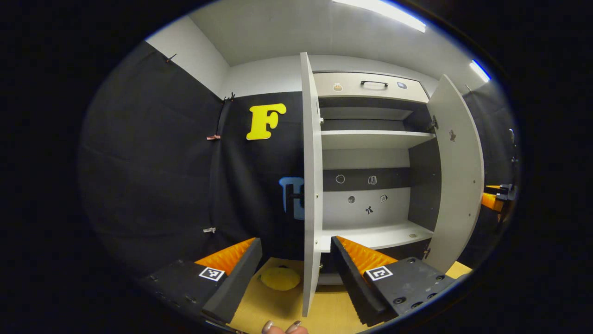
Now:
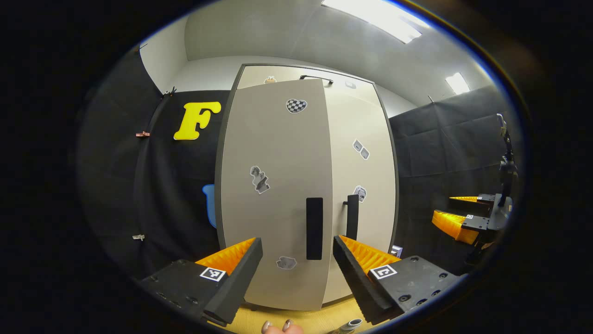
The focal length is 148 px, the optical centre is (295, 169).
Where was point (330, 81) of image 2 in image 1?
[385, 84]
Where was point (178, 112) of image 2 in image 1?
[245, 115]
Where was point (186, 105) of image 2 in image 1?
[252, 109]
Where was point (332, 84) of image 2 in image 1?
[387, 86]
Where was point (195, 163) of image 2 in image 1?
[270, 160]
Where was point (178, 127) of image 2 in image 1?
[249, 128]
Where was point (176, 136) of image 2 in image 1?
[248, 137]
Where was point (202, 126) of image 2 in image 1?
[272, 126]
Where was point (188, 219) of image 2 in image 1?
[264, 209]
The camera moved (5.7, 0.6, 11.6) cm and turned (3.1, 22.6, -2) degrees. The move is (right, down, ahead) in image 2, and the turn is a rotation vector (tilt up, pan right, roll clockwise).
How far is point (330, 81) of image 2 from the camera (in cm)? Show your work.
Match in image 1: (385, 84)
Lens distortion: too large to triangulate
Depth by eye ≈ 44.0 cm
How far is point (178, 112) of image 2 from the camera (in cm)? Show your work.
Match in image 1: (245, 115)
Lens distortion: too large to triangulate
Depth by eye ≈ 69.3 cm
